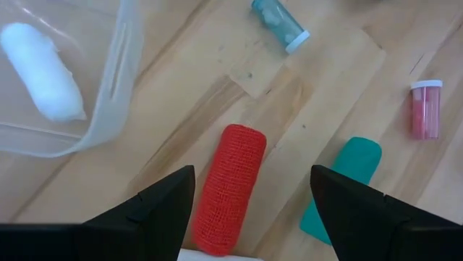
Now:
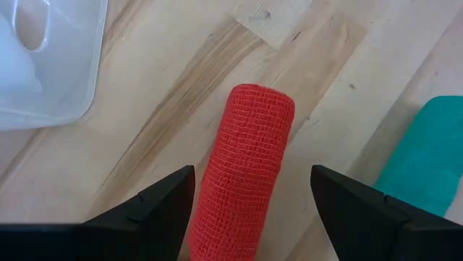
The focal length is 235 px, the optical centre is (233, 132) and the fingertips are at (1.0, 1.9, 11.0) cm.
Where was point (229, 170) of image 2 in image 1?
[223, 180]
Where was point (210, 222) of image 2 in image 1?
[210, 214]
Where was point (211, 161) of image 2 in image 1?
[211, 174]
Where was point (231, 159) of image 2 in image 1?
[225, 173]
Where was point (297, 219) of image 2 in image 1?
[267, 215]
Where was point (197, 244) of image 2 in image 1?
[200, 229]
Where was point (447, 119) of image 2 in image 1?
[358, 152]
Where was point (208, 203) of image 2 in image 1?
[208, 201]
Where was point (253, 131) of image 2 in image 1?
[240, 156]
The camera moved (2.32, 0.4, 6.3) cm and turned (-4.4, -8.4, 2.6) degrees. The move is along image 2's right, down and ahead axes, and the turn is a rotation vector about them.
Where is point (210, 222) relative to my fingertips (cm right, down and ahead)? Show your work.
Match in image 1: (210, 214)
Lens distortion: small
With the camera's turn undone = (210, 214) rotated by (4.4, 8.4, -2.6) degrees = (248, 194)
Parallax in x = 248 - 210 = 38 px
Pixels from centre = 248 - 233 = 15 px
Depth = (focal length × move right - pixels from centre × move ahead) / parallax = (235 × 2.32 - 15 × 6.3) / 38 = (545.2 - 94.5) / 38 = 450.7 / 38 = 11.9 cm
Right of the camera = (x - centre x) × depth / focal length = (210 - 233) × 11.9 / 235 = -1.2 cm
Down from the camera = (y - centre y) × depth / focal length = (222 - 132) × 11.9 / 235 = 4.6 cm
Offset = (right, down, depth) - fingertips = (-1.2, 4.6, 11.9) - (1.0, 1.9, 11.0) = (-2.2, 2.7, 0.9) cm
Between the fingers? no
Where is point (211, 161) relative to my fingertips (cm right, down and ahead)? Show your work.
Match in image 1: (211, 174)
Lens distortion: small
With the camera's turn undone = (211, 174) rotated by (4.4, 8.4, -2.6) degrees = (247, 156)
Parallax in x = 247 - 211 = 36 px
Pixels from centre = 247 - 233 = 14 px
Depth = (focal length × move right - pixels from centre × move ahead) / parallax = (235 × 2.32 - 14 × 6.3) / 36 = (545.2 - 88.2) / 36 = 457 / 36 = 12.7 cm
Right of the camera = (x - centre x) × depth / focal length = (211 - 233) × 12.7 / 235 = -1.2 cm
Down from the camera = (y - centre y) × depth / focal length = (161 - 132) × 12.7 / 235 = 1.6 cm
Offset = (right, down, depth) - fingertips = (-1.2, 1.6, 12.7) - (1.0, 1.9, 11.0) = (-2.2, -0.3, 1.7) cm
Between the fingers? no
